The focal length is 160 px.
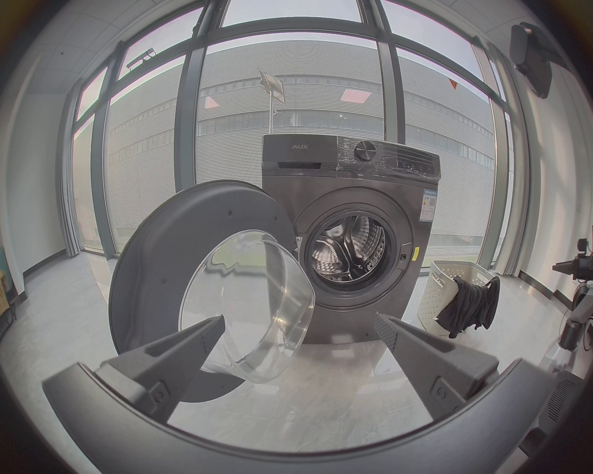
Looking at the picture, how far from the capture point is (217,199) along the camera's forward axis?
201 millimetres

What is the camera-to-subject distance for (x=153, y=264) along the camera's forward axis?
0.133 meters

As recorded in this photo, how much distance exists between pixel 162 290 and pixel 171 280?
0.016 m

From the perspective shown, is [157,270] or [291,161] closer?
[157,270]

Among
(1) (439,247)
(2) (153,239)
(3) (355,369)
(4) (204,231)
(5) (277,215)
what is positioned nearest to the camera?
(2) (153,239)

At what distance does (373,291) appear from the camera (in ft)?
1.795

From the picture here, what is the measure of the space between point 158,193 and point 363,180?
1.539 m

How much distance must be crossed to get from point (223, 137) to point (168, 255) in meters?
1.162

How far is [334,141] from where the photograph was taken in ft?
1.304

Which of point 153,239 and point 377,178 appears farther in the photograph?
point 377,178

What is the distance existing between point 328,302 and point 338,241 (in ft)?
1.051

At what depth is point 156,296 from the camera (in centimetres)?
13.7

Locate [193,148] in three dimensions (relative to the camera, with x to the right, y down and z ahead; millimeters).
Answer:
(-768, -664, 988)

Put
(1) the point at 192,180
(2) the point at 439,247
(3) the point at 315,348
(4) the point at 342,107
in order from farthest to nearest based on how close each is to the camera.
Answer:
(2) the point at 439,247, (1) the point at 192,180, (4) the point at 342,107, (3) the point at 315,348

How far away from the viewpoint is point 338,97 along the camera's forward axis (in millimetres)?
859

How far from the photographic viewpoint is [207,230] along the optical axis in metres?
0.193

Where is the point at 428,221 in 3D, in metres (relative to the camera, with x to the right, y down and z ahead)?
(0.453, -0.053, 0.452)

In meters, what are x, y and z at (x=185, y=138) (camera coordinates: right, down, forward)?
(-0.780, -0.695, 0.880)

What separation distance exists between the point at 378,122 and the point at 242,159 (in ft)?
3.247

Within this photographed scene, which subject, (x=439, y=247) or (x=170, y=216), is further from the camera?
(x=439, y=247)

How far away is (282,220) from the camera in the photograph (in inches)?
14.31

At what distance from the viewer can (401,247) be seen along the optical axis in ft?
1.622

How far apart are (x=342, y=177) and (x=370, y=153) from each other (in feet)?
0.351
